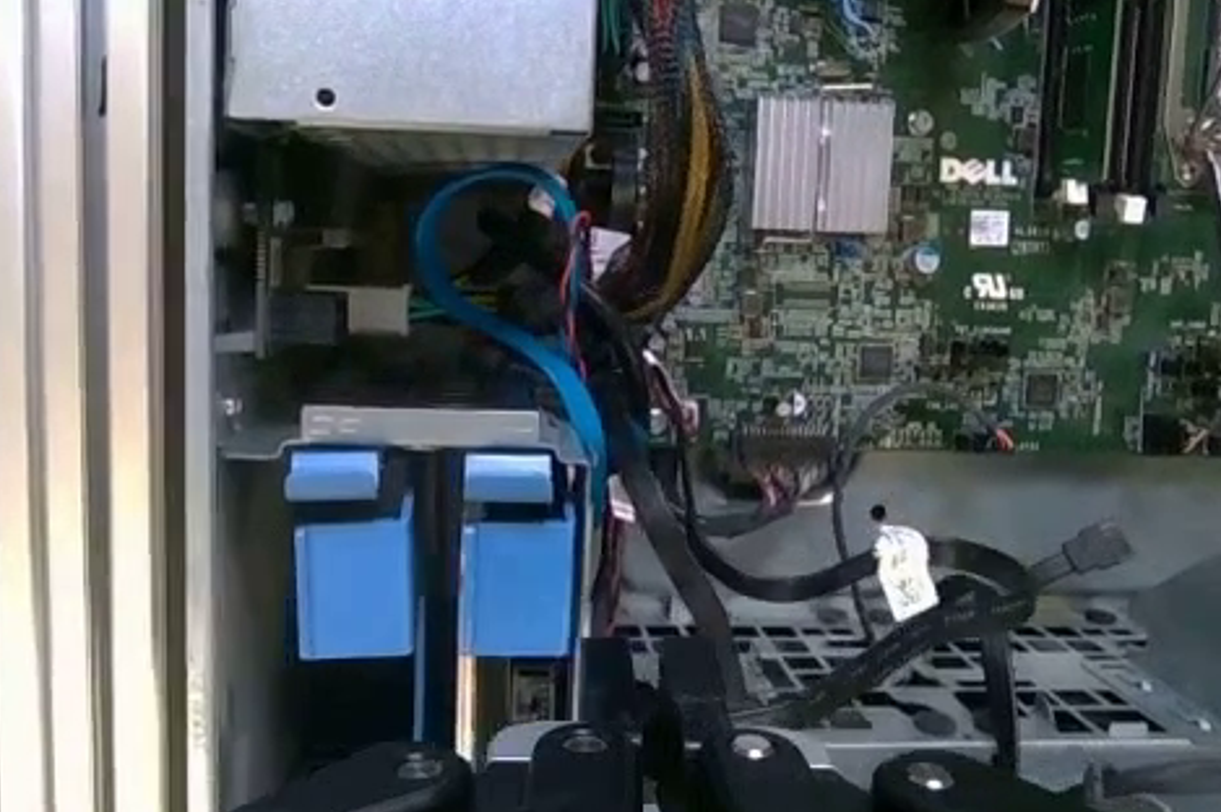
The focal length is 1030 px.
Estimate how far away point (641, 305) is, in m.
0.266
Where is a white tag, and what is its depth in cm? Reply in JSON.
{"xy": [904, 555], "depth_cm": 23.6}
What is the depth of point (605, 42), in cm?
29.6
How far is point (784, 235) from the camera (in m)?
0.323
